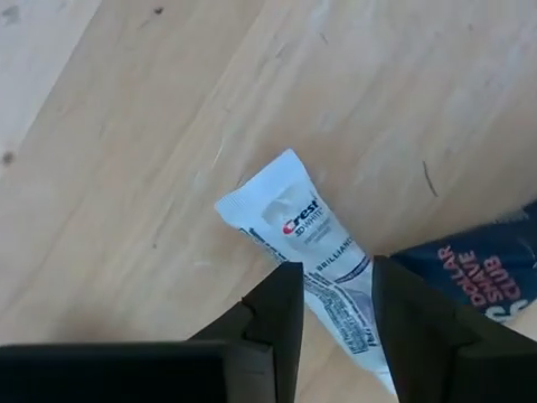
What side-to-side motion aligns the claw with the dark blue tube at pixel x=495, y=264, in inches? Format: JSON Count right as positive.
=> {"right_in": 2.1}
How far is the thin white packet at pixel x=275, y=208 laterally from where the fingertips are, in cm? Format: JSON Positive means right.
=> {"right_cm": -1.9}
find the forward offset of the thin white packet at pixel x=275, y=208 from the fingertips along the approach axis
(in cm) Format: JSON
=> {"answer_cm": 2.0}
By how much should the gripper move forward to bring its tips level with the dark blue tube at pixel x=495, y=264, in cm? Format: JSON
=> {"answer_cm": 1.1}
